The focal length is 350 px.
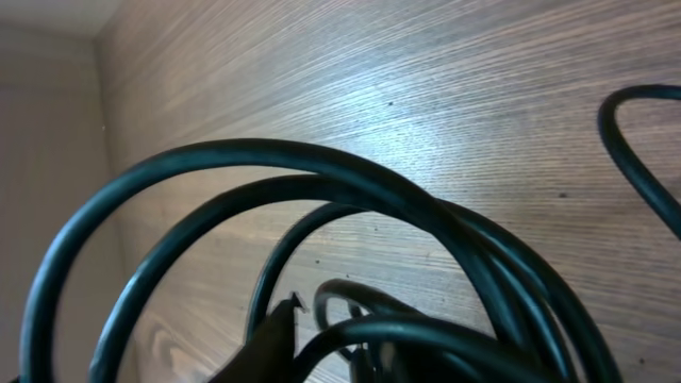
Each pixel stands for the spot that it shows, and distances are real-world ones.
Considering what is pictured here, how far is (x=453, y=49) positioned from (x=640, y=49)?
0.09 meters

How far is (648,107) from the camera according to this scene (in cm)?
16.1

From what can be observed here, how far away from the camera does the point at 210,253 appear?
466mm

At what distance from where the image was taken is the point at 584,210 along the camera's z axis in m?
0.18

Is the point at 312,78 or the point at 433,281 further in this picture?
the point at 312,78

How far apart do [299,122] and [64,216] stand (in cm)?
61.7

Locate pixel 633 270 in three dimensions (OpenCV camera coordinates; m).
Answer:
(0.149, 0.040, 0.171)

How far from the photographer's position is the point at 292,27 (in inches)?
12.33

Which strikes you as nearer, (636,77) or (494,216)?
(636,77)

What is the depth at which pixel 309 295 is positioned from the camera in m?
0.34

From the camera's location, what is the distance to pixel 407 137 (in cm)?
24.8

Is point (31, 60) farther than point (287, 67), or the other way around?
point (31, 60)

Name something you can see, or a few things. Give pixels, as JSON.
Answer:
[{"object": "cables", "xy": [351, 202]}]

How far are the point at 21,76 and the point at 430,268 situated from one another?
0.79 m

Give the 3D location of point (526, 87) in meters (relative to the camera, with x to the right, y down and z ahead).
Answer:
(0.107, -0.058, 0.194)

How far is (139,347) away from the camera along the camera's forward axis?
73.4 cm

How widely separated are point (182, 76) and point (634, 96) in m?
0.47

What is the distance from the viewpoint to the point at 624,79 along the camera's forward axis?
0.544ft
